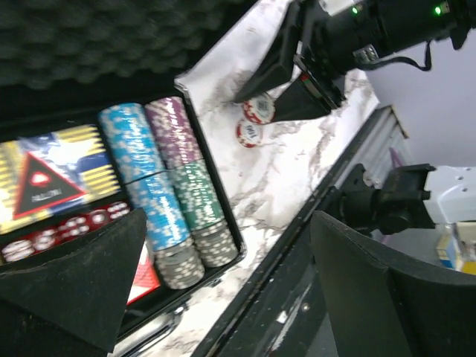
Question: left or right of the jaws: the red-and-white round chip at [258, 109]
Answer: Right!

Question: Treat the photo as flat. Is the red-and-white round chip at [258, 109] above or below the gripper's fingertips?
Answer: In the photo, the red-and-white round chip at [258, 109] is above the gripper's fingertips.

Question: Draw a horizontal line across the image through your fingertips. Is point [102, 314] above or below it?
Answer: Point [102, 314] appears below the fingertips in the image.

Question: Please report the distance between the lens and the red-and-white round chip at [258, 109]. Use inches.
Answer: 12.9 inches, roughly.

